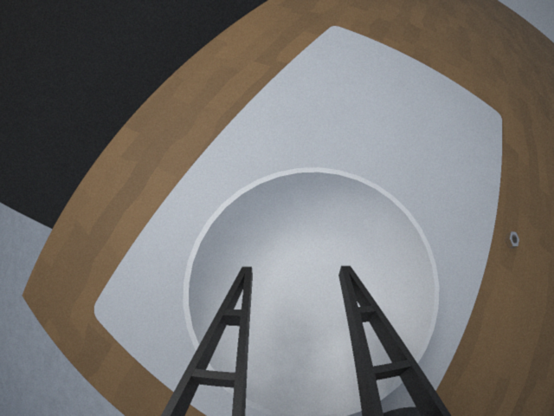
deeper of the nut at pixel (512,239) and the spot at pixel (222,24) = spot at pixel (222,24)
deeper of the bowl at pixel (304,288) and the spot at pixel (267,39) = spot at pixel (267,39)
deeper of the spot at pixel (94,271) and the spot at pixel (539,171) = spot at pixel (539,171)
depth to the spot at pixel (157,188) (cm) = 18.0
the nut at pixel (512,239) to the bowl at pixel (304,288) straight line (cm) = 18.5
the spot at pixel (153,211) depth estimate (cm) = 17.4
